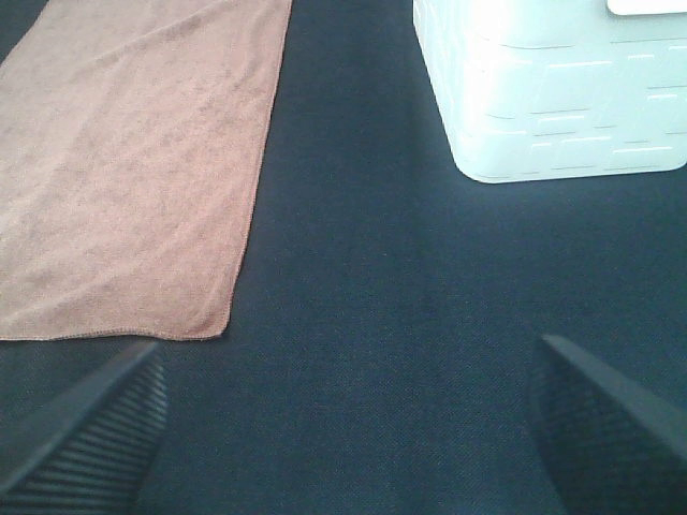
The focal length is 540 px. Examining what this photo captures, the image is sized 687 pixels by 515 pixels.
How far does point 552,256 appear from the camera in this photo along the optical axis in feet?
1.388

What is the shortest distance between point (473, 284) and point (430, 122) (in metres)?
0.191

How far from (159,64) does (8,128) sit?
0.526 ft

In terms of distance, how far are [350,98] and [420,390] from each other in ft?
1.043

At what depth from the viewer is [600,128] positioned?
420 mm

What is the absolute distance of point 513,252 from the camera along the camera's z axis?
427 millimetres

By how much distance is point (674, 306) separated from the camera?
392mm

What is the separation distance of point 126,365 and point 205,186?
388 millimetres

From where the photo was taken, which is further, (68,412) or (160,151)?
(160,151)

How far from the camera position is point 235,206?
461 mm

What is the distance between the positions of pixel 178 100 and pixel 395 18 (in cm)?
28.1

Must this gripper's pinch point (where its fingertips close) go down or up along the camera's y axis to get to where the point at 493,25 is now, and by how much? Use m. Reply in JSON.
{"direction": "up", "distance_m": 0.169}

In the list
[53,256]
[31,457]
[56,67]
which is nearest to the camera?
[31,457]

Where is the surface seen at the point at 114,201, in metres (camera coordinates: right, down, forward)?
(-0.197, -0.033, 0.464)

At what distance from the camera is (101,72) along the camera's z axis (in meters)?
0.571

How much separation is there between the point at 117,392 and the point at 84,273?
1.184 ft

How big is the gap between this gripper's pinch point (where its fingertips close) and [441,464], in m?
0.242

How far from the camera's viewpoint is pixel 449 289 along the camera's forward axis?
0.408 m

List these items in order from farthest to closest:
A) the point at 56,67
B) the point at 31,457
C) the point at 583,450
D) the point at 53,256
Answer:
1. the point at 56,67
2. the point at 53,256
3. the point at 583,450
4. the point at 31,457

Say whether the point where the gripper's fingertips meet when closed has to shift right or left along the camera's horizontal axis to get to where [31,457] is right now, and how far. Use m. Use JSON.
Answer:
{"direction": "left", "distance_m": 0.043}

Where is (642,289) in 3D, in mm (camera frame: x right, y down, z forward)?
(221, 37, 402)

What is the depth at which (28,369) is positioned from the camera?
37.2 centimetres

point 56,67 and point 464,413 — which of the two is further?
point 56,67

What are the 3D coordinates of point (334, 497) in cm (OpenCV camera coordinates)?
(-0.6, 15.3, 32.0)

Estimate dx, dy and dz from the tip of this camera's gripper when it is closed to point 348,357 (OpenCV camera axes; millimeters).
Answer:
(3, 52, 255)

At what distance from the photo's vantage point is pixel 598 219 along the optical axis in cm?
44.5

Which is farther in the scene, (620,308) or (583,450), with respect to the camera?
(620,308)
